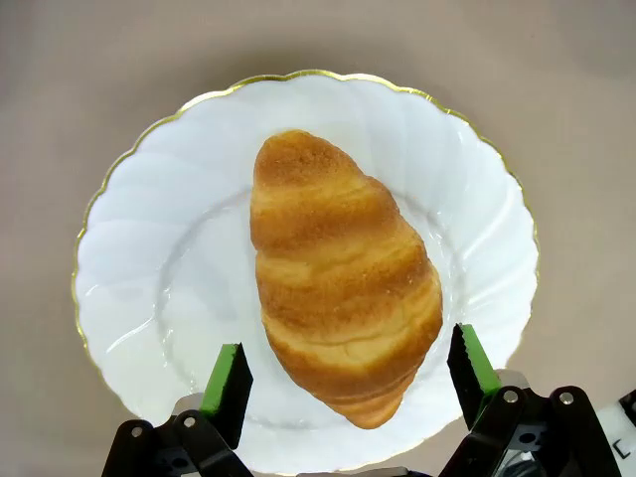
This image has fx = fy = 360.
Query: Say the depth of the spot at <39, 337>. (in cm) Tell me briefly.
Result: 15.7 cm from the camera.
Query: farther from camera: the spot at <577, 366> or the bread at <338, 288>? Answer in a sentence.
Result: The spot at <577, 366> sits farther back.
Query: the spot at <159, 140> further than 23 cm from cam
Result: No
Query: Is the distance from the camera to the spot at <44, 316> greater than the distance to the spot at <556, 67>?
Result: Yes
